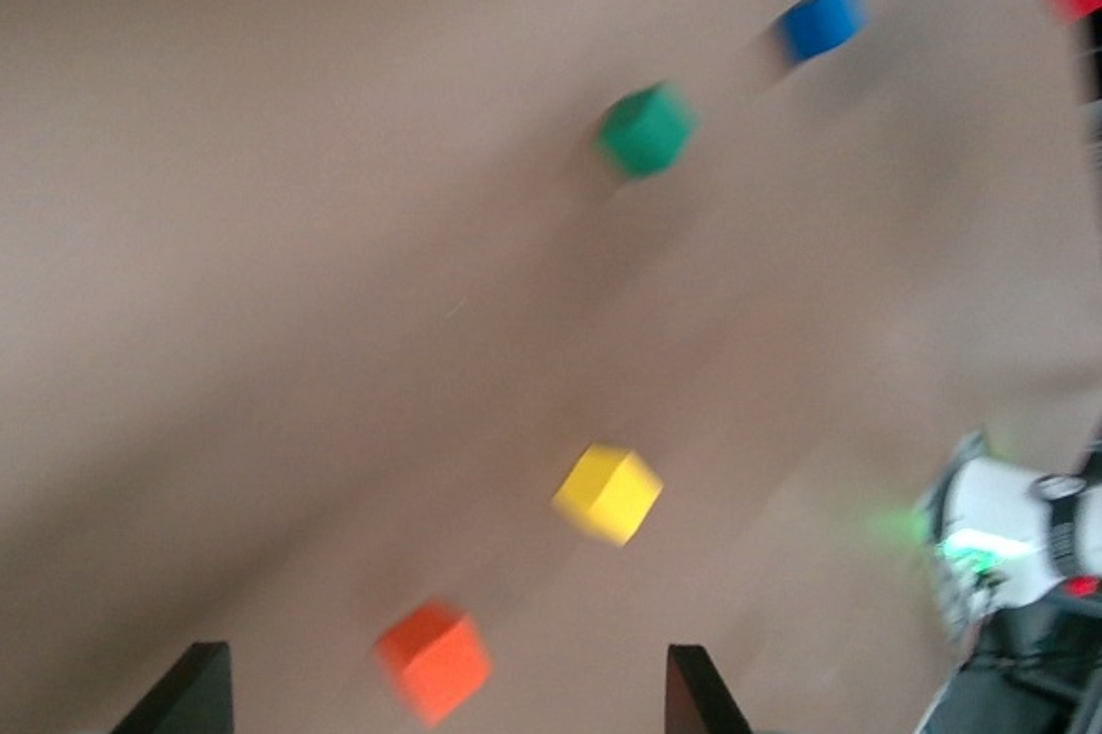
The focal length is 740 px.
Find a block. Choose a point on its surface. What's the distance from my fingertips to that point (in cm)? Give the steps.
Where the fingertips would meet: pixel (452, 659), depth ≈ 16.4 cm
Block: pixel (610, 491), depth ≈ 57.6 cm
Ahead = object depth - fingertip depth = 57.6 - 16.4 = 41.2 cm
Right of the fingertips ≈ 9.7 cm
Down from the fingertips ≈ 2.4 cm
Straight-line distance = √(ahead² + right² + down²) = √(41.2² + 9.7² + 2.4²) = 42.4 cm
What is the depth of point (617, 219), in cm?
62.7
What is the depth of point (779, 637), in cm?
77.5
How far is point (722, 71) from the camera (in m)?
0.697
